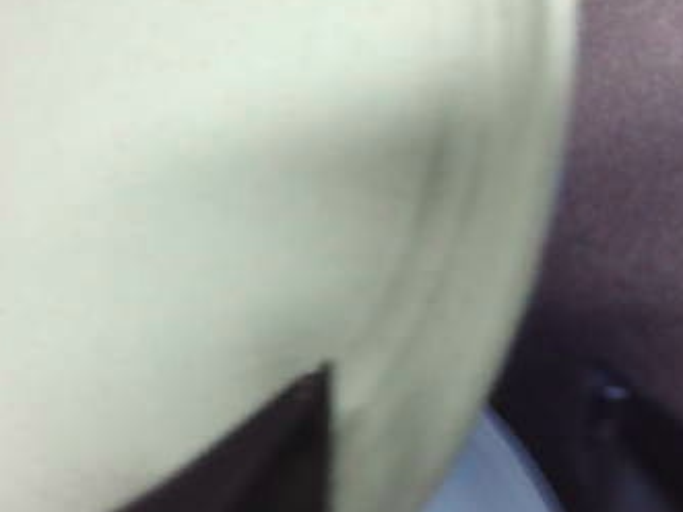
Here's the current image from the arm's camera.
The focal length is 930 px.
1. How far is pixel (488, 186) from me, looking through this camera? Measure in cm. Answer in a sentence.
The z-distance from the camera to pixel (488, 186) is 12.3 centimetres.
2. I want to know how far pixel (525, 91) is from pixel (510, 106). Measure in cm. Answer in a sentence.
A string stretched from pixel (525, 91) to pixel (510, 106) would measure 0.4 centimetres.
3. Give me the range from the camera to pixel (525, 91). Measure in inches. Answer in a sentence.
Along the camera's viewing axis, pixel (525, 91) is 4.6 inches out.
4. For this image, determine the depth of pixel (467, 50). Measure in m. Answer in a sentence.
Along the camera's viewing axis, pixel (467, 50) is 0.130 metres out.
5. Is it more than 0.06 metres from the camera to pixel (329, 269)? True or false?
true
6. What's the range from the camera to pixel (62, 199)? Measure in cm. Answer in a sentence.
From the viewpoint of this photo, pixel (62, 199) is 17.8 centimetres away.
